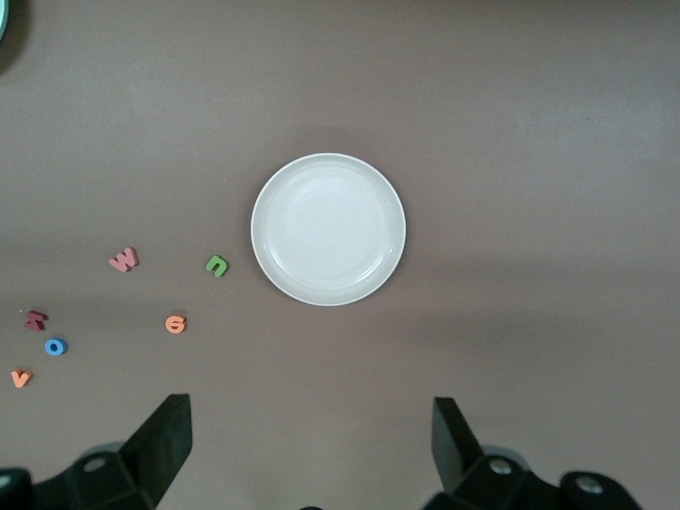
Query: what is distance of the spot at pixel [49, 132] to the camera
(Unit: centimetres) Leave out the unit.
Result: 52
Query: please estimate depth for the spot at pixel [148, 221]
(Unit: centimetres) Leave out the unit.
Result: 55
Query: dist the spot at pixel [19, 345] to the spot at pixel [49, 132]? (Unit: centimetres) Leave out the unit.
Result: 30
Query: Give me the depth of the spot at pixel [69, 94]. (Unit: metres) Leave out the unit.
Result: 0.51
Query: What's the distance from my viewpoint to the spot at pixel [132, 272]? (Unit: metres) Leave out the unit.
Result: 0.56
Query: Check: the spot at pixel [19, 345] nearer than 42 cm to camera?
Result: No.
